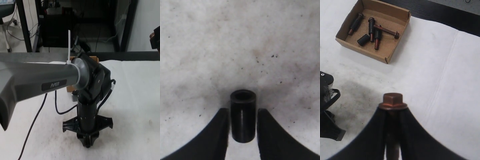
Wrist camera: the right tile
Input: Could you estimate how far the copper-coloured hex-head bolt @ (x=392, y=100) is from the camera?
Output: 11.0 centimetres
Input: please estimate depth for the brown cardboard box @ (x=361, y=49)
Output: 41.6 centimetres
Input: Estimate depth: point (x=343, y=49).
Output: 46.2 centimetres
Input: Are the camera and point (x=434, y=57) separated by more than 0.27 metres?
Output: yes
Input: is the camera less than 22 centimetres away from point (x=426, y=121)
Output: no
